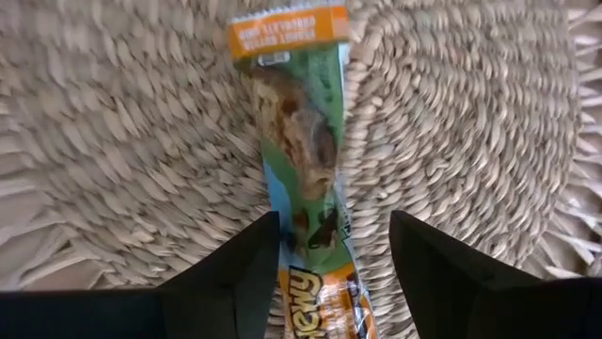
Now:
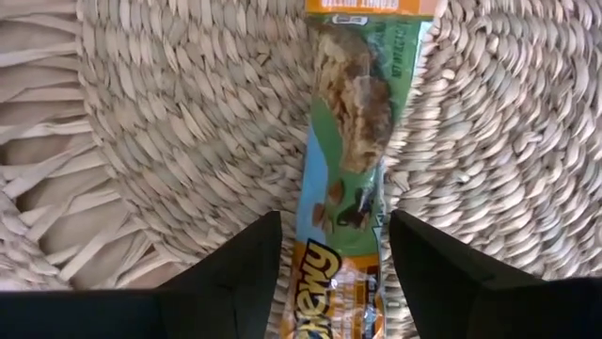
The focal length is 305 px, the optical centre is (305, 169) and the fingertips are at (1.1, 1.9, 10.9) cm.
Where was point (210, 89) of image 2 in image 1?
[149, 86]
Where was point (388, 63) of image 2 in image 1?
[319, 92]
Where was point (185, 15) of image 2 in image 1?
[130, 10]
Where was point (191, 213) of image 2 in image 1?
[117, 210]
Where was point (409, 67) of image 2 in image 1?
[338, 90]
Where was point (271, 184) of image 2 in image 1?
[204, 186]
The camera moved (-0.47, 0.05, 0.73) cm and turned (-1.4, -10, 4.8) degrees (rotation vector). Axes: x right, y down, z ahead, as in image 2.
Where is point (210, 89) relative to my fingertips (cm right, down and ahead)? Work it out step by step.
In image 1: (149, 86)
Lens distortion: small
With the camera's turn undone = (149, 86) rotated by (1.4, 10, -4.8) degrees = (204, 94)
Shift in x = 204 - 210 = -6 px, too small to triangulate
Estimated depth ≈ 11.4 cm
Right of the camera = (x - centre x) · depth / focal length = (210 - 305) · 11.4 / 305 = -3.6 cm
Down from the camera = (y - centre y) · depth / focal length = (89 - 169) · 11.4 / 305 = -3.0 cm
From the fingertips = (right, down, depth) - fingertips = (-3.6, -3.0, 11.4) - (1.1, 1.9, 10.9) = (-4.7, -4.9, 0.5) cm
Between the fingers? no
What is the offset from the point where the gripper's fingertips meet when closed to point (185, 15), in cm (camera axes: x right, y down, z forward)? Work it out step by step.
In image 1: (130, 10)
Lens distortion: small
With the camera's turn undone = (130, 10) rotated by (1.4, 10, -4.8) degrees = (182, 26)
Shift in y = 26 - 15 = 11 px
Pixels from centre = 26 - 169 = -143 px
Depth = (focal length · move down - pixels from centre · move ahead) / shift = (305 · 0.05 - (-143) · 0.73) / 11 = (15.25 - (-104.39)) / 11 = 119.64 / 11 = 10.9 cm
Right of the camera = (x - centre x) · depth / focal length = (185 - 305) · 10.9 / 305 = -4.3 cm
Down from the camera = (y - centre y) · depth / focal length = (15 - 169) · 10.9 / 305 = -5.5 cm
From the fingertips = (right, down, depth) - fingertips = (-4.3, -5.5, 10.9) - (1.1, 1.9, 10.9) = (-5.4, -7.4, 0.0) cm
Between the fingers? no
